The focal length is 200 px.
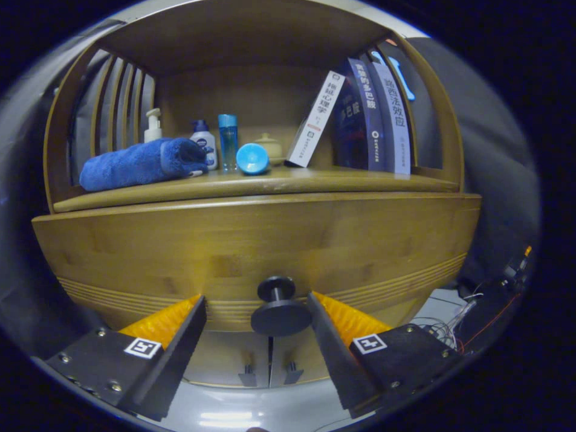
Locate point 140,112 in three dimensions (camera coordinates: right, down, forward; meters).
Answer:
(-0.324, -0.286, 0.300)

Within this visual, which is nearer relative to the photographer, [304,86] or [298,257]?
[298,257]

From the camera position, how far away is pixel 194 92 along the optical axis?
38.1cm

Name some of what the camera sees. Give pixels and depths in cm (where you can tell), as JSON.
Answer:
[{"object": "small jar", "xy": [269, 147]}, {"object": "small bottle", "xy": [204, 142], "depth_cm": 37.3}, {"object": "knob", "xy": [280, 312]}, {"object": "rolled towel", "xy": [140, 162], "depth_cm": 17.1}, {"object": "drawer", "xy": [252, 252], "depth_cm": 13.3}, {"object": "worktop", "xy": [349, 180]}]

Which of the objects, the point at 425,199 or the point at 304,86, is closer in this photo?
the point at 425,199

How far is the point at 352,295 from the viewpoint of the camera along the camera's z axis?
160 mm

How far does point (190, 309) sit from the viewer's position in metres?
0.111

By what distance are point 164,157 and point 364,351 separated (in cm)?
25.4

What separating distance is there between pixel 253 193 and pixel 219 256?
0.057 m

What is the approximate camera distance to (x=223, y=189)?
0.132 metres

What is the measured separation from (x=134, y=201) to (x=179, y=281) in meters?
0.083

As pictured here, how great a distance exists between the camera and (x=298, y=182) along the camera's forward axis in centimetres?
14.0

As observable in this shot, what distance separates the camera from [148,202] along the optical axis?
0.414ft

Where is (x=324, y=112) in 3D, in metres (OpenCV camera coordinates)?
(0.073, -0.214, 0.310)

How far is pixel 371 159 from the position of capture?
305 mm

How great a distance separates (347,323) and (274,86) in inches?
22.36

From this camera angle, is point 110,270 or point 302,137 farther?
point 302,137

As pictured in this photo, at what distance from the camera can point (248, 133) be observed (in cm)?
45.1
